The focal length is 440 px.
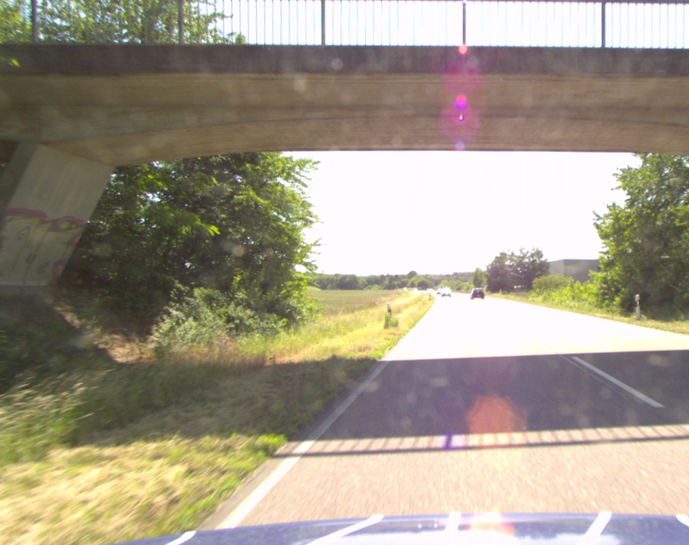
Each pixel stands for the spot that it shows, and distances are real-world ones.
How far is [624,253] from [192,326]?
21372 millimetres

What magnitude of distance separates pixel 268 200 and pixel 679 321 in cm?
1636

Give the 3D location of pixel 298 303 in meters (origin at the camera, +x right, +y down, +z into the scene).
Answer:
(-1.57, 1.27, 18.65)

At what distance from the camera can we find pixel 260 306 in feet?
53.4

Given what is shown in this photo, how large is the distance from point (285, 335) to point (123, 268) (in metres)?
5.70

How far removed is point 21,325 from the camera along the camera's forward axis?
11195 mm

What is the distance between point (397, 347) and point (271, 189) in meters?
9.21

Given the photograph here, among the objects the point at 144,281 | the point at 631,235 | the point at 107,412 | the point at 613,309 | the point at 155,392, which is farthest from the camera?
the point at 613,309

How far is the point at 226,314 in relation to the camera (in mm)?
14167

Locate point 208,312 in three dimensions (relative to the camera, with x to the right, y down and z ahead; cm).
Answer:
(-355, 115, 1370)

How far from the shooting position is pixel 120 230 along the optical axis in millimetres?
16119

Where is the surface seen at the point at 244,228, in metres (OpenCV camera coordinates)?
(-3.13, -1.49, 16.72)

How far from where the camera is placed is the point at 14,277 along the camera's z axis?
40.6 feet

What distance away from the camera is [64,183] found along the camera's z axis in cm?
1228

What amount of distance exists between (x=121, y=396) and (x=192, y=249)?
10.1 meters

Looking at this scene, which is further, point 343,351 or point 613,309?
point 613,309

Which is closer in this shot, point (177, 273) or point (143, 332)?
point (143, 332)

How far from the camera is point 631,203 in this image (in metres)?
19.6

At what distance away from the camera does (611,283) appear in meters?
23.8

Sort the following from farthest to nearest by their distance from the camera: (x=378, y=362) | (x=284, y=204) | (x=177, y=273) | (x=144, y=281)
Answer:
(x=284, y=204) → (x=177, y=273) → (x=144, y=281) → (x=378, y=362)

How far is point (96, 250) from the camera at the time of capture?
16811mm

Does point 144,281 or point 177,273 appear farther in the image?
point 177,273

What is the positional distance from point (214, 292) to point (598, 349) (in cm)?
1230
